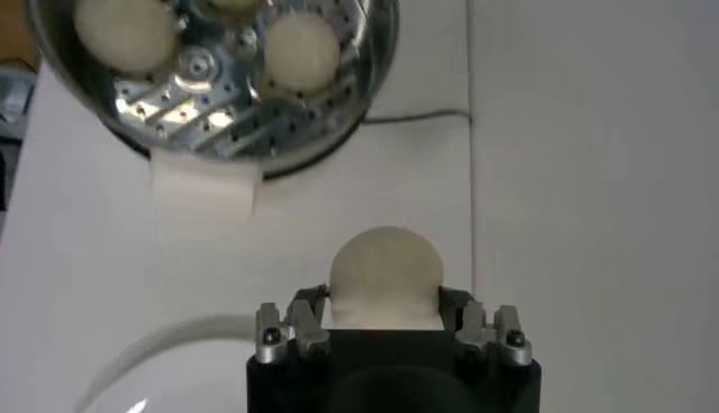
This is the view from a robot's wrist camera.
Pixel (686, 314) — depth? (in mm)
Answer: 633 mm, roughly.
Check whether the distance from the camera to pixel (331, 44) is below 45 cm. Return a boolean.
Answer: true
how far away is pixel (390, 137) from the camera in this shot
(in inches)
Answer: The camera is 22.1 in from pixel (390, 137).
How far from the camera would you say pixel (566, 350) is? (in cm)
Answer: Somewhere near 56.9 cm.
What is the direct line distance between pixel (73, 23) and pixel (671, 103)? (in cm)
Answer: About 93.6 cm.
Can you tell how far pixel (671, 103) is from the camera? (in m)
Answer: 0.716 m from the camera.
